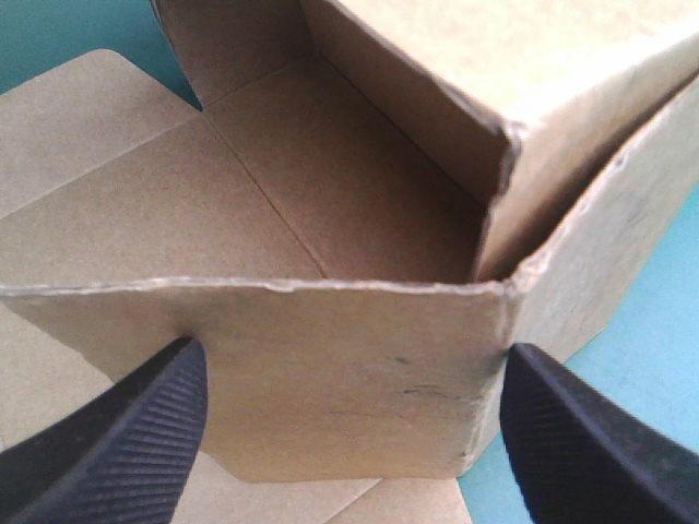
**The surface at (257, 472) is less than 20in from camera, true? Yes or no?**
Yes

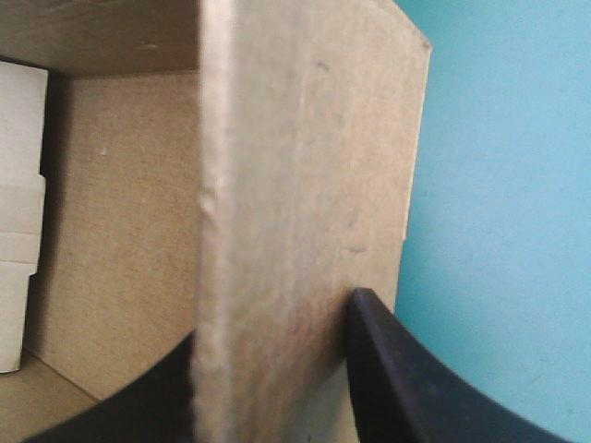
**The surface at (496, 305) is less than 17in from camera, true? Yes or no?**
Yes

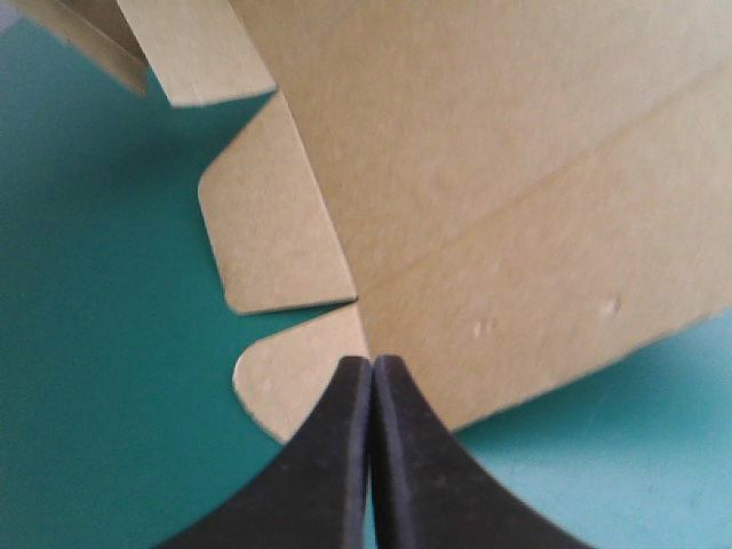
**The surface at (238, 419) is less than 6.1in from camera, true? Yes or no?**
No

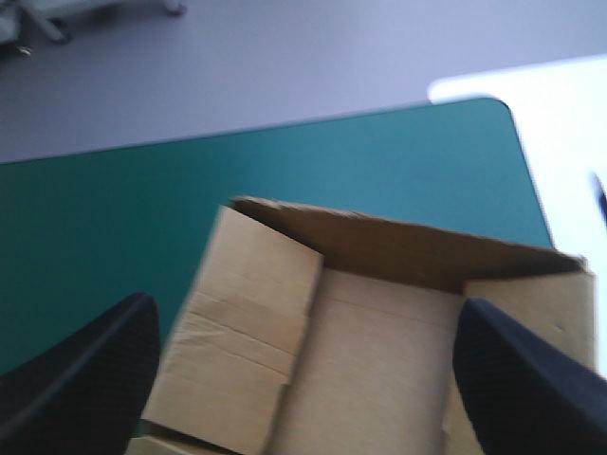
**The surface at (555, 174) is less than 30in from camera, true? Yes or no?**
Yes

